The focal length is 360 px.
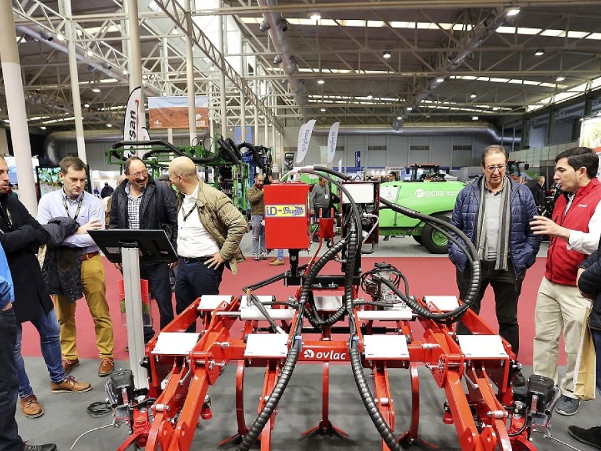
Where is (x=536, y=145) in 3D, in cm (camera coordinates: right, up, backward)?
(1230, 417, -1865)

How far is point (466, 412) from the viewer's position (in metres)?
1.49

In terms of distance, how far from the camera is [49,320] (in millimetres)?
2446

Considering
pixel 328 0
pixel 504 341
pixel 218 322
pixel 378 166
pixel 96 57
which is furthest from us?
pixel 378 166

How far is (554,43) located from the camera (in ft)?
33.8

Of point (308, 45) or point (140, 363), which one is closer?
point (140, 363)

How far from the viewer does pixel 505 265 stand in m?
2.47

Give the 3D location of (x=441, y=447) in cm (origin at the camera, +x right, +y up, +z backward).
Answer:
(82, -129, -208)

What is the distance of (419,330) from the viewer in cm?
361

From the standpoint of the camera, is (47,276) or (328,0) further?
(328,0)

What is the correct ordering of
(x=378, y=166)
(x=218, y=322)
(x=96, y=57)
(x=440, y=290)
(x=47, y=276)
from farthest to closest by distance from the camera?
1. (x=378, y=166)
2. (x=96, y=57)
3. (x=440, y=290)
4. (x=47, y=276)
5. (x=218, y=322)

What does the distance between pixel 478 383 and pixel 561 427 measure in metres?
1.15

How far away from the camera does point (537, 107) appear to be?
60.1ft

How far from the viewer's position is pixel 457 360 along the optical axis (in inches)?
64.0

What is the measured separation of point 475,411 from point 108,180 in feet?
42.7

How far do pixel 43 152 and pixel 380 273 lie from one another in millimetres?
29277

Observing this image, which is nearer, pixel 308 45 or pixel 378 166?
pixel 308 45

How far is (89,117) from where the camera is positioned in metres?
20.3

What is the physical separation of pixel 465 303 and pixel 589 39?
12.6m

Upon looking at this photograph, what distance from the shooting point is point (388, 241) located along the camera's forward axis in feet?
27.4

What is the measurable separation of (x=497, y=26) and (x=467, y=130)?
14.9m

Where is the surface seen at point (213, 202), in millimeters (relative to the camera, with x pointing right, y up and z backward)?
(-656, 176, -2728)

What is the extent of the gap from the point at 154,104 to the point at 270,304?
7.59 metres
